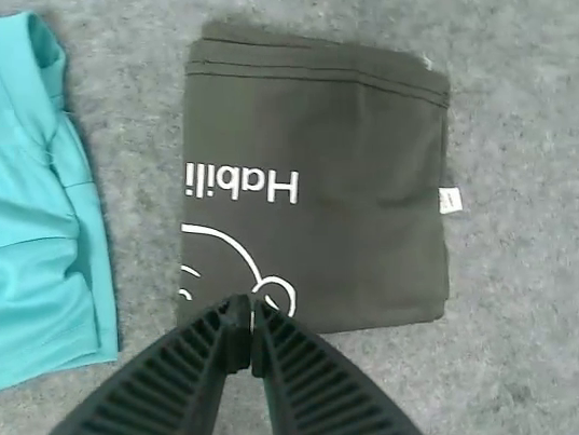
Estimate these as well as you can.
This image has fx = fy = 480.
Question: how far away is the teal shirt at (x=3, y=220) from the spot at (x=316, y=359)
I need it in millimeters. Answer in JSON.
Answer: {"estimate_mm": 228}

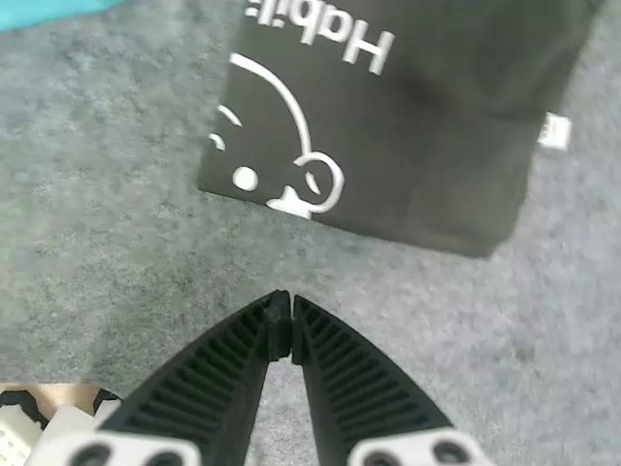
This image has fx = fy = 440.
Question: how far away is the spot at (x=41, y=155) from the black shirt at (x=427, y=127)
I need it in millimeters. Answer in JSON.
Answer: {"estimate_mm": 190}

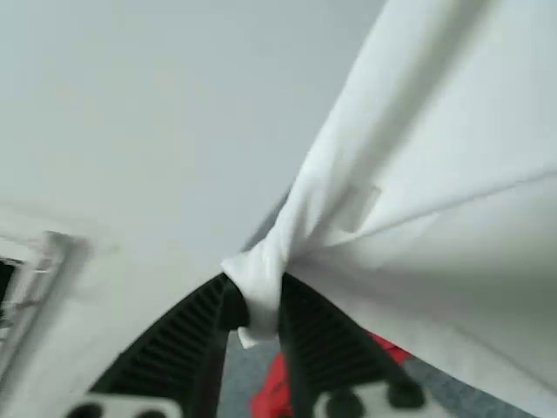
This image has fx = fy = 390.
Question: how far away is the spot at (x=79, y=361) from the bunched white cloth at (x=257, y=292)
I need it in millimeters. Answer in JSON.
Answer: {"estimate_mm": 698}

